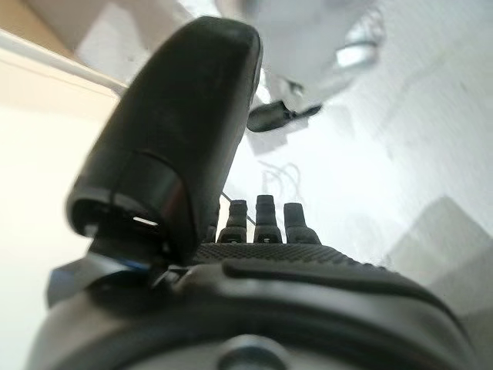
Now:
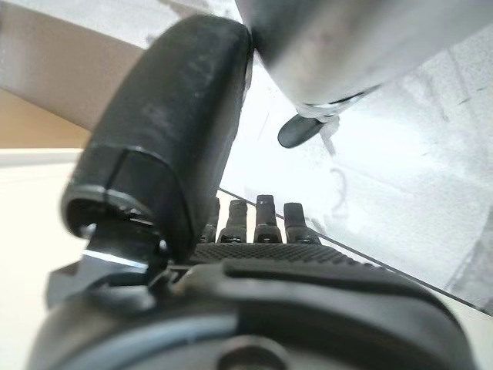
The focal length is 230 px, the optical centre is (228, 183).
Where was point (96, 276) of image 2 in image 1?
moved
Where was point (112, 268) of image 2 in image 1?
moved
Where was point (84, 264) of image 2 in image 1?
on the gripper
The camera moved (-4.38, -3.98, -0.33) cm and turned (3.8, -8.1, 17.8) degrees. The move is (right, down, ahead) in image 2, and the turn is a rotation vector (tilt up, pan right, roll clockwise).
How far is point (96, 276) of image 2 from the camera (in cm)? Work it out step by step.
Same point in image 1: it moved, so can't triangulate
Depth ≈ 5.2 cm
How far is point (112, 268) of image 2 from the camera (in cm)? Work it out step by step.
Same point in image 1: it moved, so can't triangulate
Depth ≈ 5.2 cm
